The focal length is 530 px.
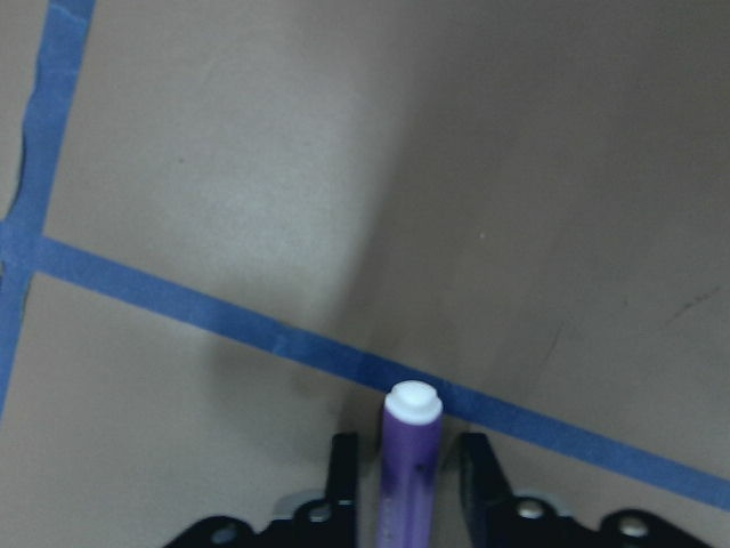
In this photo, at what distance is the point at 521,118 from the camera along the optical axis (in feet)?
0.423

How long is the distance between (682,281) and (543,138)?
2.19 inches

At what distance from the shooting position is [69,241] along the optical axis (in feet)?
0.446

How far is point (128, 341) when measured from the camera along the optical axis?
5.67 inches

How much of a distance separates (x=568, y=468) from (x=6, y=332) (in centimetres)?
16.4

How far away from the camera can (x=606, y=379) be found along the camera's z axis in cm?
15.0

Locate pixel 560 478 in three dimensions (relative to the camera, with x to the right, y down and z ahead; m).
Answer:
(0.058, 0.061, 0.160)

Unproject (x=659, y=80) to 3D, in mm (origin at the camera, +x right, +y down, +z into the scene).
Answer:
(70, -47, 127)

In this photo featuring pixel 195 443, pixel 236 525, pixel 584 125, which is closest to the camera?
pixel 236 525

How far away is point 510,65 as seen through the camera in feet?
0.412

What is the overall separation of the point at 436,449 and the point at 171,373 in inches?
3.00

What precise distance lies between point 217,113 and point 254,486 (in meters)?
0.107

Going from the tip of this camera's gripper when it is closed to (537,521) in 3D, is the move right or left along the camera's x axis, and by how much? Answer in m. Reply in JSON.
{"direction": "right", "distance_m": 0.022}

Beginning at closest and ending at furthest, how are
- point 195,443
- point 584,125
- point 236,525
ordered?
point 236,525 → point 584,125 → point 195,443

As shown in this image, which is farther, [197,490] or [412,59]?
[197,490]

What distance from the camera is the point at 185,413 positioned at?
0.151 metres

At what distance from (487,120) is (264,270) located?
68 mm

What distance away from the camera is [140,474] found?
0.514 feet

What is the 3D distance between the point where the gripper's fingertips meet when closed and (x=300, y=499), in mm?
34

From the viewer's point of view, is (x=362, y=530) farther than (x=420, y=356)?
No

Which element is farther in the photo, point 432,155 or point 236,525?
point 432,155

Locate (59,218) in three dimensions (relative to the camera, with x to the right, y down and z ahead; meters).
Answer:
(-0.078, -0.015, 0.134)

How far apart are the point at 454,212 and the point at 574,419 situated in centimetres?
7.2

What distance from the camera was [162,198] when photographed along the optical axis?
0.133 m

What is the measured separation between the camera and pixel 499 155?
13.2cm

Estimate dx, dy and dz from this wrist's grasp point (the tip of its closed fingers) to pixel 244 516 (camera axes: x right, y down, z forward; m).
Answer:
(-0.050, 0.016, 0.001)
